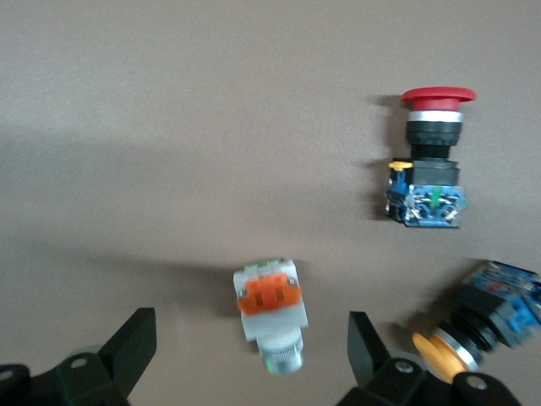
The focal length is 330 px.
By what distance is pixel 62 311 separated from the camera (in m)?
0.202

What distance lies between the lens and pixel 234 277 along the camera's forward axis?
0.193m

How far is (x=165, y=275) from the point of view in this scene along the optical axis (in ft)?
0.669

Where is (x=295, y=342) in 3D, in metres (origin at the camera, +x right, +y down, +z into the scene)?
(0.013, 0.080, 0.191)

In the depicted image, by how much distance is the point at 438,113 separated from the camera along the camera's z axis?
17.7cm

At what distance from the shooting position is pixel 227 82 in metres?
0.191

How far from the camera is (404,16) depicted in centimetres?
19.3

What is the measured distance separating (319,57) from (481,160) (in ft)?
0.406

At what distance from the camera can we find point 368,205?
0.685ft

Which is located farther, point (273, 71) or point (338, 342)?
point (338, 342)

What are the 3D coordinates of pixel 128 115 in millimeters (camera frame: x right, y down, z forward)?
(-84, -53, 189)

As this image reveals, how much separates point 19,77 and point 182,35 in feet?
0.307

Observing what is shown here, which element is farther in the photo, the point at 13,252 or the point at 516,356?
the point at 516,356

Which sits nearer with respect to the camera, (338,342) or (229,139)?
(229,139)

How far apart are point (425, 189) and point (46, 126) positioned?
0.218 metres

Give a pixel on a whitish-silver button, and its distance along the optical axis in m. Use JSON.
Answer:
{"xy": [271, 312], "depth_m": 0.184}

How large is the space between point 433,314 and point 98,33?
0.893 ft

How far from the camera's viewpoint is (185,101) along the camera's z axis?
0.190 metres

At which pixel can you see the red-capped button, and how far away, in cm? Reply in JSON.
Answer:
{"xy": [428, 160], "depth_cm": 18.2}

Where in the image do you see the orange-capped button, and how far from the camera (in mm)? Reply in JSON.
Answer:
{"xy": [474, 334], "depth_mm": 195}
